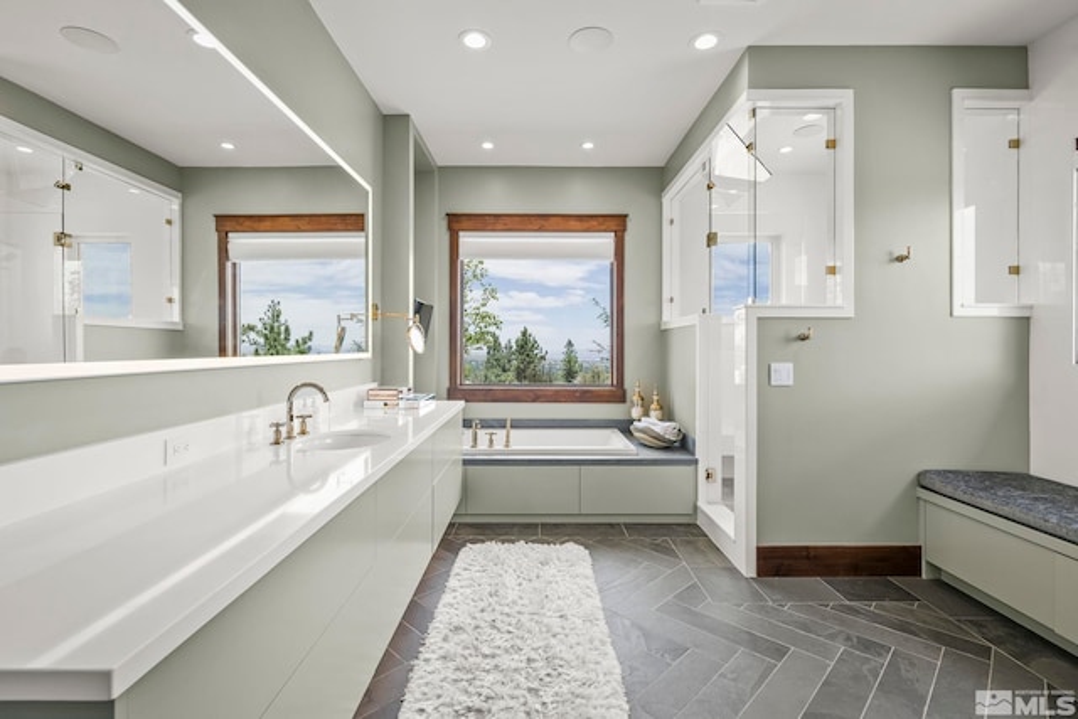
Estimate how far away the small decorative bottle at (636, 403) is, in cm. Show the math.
Edges: (637, 381), (635, 420)
True span ≈ 32.2 cm
Span in the image = √((637 − 635)² + (420 − 381)²) = 39 px
Focal length ≈ 530 px
Depth = focal length × true span ÷ span in the image = 530 × 32.2 ÷ 39 = 437.6 cm
